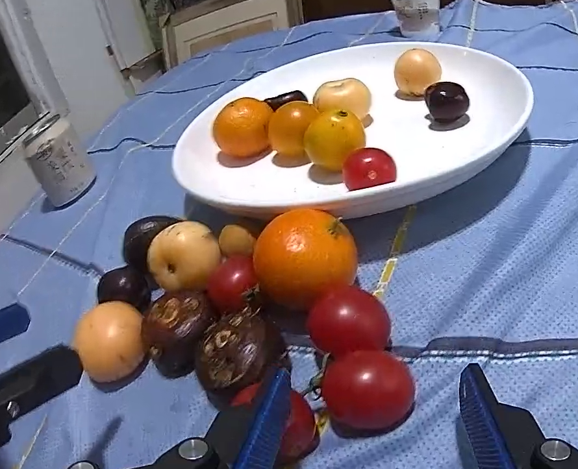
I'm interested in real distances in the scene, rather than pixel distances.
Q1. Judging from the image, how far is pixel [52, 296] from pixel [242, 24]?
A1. 1.368 metres

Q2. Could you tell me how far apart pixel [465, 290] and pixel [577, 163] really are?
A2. 0.117 metres

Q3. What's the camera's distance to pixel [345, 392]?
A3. 0.122 metres

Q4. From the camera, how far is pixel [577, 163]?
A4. 0.186 metres

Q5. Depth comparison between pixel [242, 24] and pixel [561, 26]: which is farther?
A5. pixel [242, 24]

